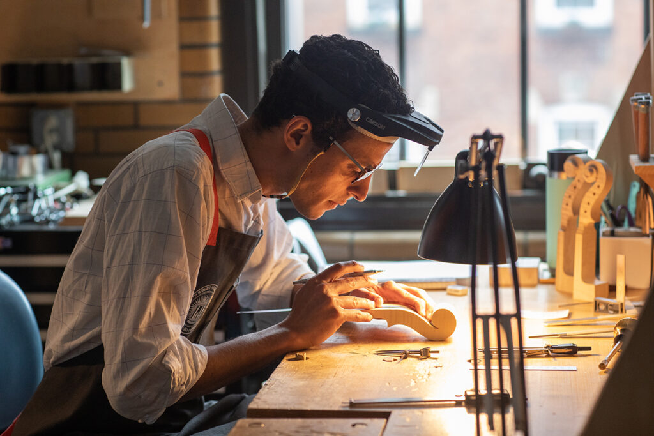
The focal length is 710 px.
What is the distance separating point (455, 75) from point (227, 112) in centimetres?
1014

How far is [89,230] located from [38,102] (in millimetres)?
1947

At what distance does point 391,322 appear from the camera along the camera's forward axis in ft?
4.47

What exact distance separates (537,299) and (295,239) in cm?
72

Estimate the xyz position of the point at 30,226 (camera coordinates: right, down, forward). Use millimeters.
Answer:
(-1026, 31, 2443)

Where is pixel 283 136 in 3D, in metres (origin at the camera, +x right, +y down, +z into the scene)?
(-0.09, -0.16, 1.37)

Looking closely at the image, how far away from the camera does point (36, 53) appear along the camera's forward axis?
2861 millimetres

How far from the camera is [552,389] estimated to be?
3.52 ft

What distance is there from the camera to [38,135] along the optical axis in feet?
9.60

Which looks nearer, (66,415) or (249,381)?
(66,415)

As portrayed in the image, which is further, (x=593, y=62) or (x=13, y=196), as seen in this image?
(x=593, y=62)

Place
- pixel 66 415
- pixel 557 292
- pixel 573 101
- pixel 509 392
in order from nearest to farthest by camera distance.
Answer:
1. pixel 509 392
2. pixel 66 415
3. pixel 557 292
4. pixel 573 101

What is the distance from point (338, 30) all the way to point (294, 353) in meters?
6.67

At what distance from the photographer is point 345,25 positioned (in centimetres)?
772

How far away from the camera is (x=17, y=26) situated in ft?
9.30

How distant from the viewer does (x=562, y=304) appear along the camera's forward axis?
1.55 metres

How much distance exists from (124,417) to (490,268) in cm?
91

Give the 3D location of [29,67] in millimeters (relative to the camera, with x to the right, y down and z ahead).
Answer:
(-1165, -587, 2762)

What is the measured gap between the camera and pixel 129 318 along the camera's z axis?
1.09m

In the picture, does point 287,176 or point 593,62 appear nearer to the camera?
point 287,176

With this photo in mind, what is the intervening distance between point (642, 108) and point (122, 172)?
112cm

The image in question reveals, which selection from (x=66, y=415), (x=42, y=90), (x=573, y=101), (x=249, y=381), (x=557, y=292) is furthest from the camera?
(x=573, y=101)

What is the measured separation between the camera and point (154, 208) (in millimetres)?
1146
